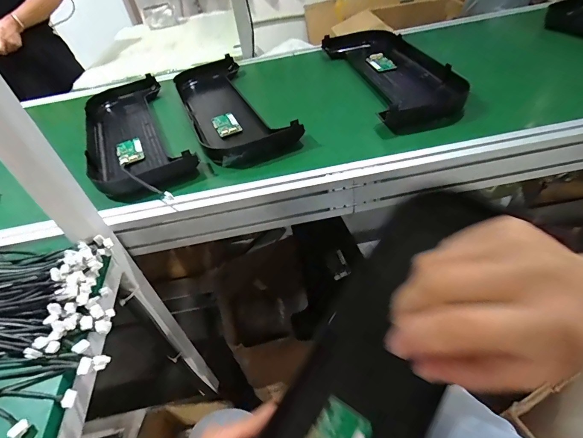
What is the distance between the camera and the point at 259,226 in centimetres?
59.4

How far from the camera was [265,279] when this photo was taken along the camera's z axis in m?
1.070

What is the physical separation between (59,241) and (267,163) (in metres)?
0.363

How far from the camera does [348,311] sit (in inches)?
40.77

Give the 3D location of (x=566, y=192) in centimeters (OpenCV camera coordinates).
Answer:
(99.1, -9.5, 118.2)

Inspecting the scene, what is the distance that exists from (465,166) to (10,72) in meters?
1.472

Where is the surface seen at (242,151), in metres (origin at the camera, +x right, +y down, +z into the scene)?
(-0.086, -0.118, 0.576)

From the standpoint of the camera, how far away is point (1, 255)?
509 mm

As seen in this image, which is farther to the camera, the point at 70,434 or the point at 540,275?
the point at 70,434

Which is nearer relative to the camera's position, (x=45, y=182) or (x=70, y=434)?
(x=70, y=434)

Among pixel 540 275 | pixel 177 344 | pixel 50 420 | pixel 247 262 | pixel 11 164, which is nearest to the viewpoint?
pixel 540 275

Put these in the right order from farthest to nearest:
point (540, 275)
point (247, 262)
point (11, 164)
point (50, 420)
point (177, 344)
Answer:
point (247, 262) → point (177, 344) → point (11, 164) → point (50, 420) → point (540, 275)

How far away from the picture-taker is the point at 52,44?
4.089ft

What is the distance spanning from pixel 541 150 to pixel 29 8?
1.546 metres

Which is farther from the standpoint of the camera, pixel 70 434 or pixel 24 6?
pixel 24 6

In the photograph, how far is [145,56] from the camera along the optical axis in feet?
3.901

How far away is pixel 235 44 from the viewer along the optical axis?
111.6cm

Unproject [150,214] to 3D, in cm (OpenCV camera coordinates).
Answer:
(-23.2, -0.7, 53.7)

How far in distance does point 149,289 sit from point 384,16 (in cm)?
233.5

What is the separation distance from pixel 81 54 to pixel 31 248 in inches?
92.09

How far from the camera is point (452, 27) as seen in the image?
959mm

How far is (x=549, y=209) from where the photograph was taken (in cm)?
123.3

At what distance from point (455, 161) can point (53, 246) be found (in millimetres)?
657
